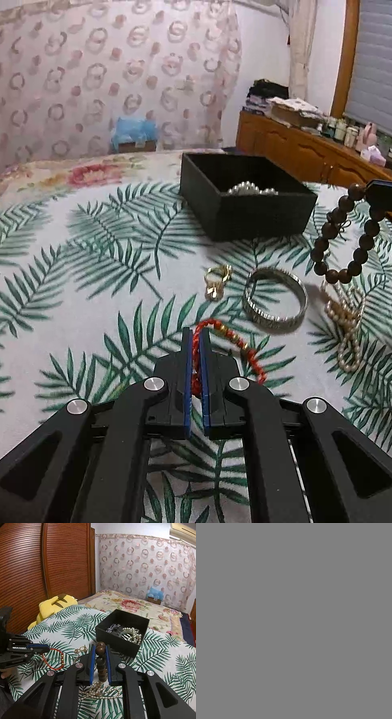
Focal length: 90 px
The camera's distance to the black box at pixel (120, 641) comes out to 21.8 cm.
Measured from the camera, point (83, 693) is 15.1 cm away.
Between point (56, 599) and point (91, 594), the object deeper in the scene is point (91, 594).
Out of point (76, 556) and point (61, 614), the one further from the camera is point (76, 556).
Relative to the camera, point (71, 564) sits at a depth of 95.7 cm.
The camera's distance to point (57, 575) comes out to 85.8 cm.
